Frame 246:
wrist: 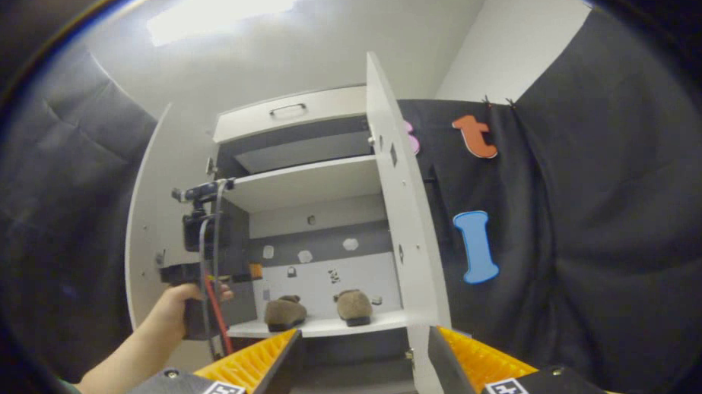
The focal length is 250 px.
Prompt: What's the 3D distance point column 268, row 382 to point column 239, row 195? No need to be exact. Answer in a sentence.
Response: Point column 239, row 195 lies at a distance from point column 268, row 382 of about 742 millimetres.

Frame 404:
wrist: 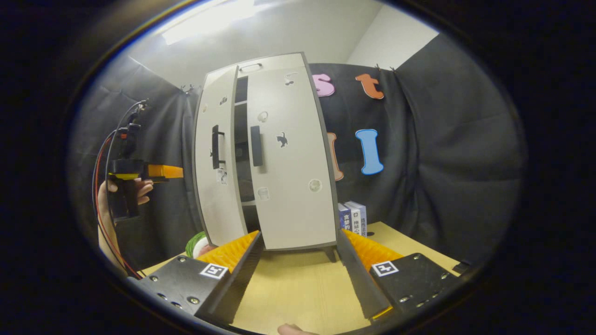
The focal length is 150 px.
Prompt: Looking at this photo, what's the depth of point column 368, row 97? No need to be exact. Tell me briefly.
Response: Point column 368, row 97 is at a depth of 841 millimetres.

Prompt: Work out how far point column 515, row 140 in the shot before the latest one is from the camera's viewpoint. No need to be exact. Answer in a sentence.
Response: Seen from the camera, point column 515, row 140 in the shot before the latest one lies at a depth of 998 millimetres.

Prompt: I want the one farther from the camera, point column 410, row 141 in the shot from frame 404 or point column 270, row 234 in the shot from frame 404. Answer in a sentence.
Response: Ranking point column 410, row 141 in the shot from frame 404 and point column 270, row 234 in the shot from frame 404 by depth, the farther comes out as point column 410, row 141 in the shot from frame 404.

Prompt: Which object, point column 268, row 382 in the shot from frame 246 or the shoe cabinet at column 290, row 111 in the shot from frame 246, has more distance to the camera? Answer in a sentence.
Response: Between point column 268, row 382 in the shot from frame 246 and the shoe cabinet at column 290, row 111 in the shot from frame 246, the greater distance from the camera belongs to the shoe cabinet at column 290, row 111 in the shot from frame 246.

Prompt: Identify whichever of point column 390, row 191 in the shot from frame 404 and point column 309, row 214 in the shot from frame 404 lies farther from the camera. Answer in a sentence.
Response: Depth comparison of point column 390, row 191 in the shot from frame 404 and point column 309, row 214 in the shot from frame 404: the farther is point column 390, row 191 in the shot from frame 404.

